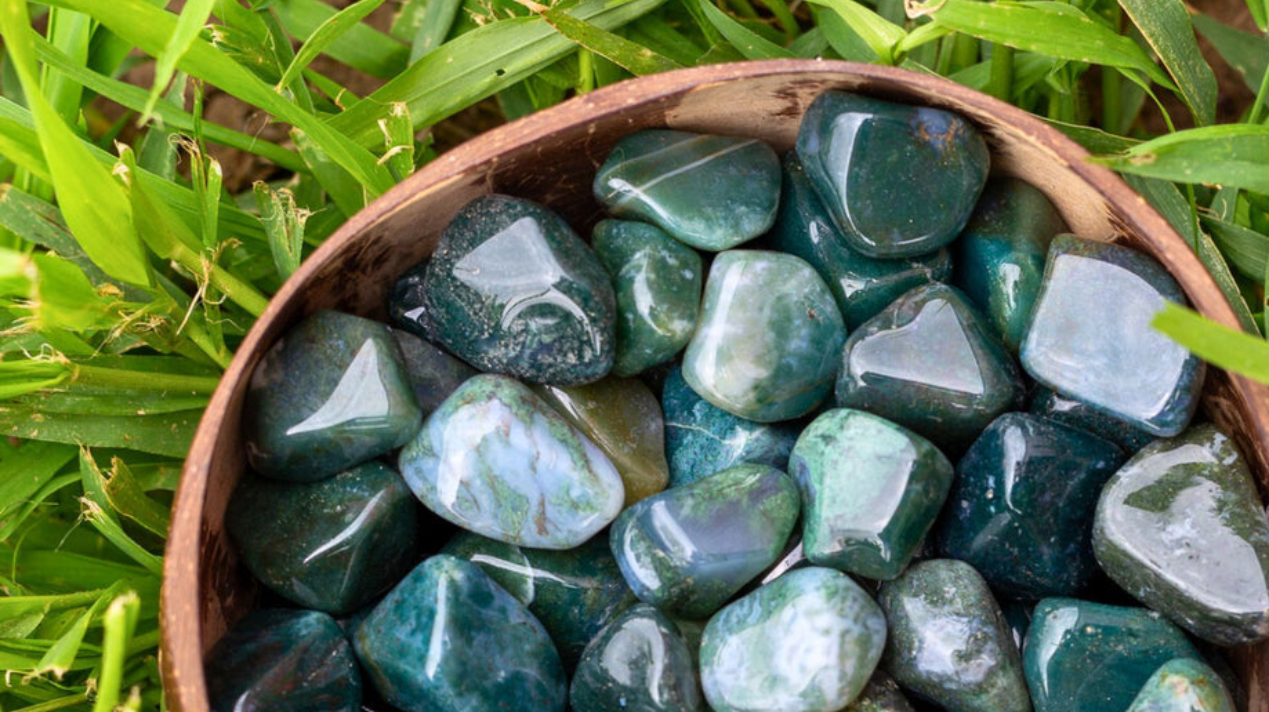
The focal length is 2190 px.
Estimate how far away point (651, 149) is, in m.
0.252
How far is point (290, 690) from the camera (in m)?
0.245
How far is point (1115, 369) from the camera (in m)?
0.246
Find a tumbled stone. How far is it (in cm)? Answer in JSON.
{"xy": [1196, 540], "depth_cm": 23.9}
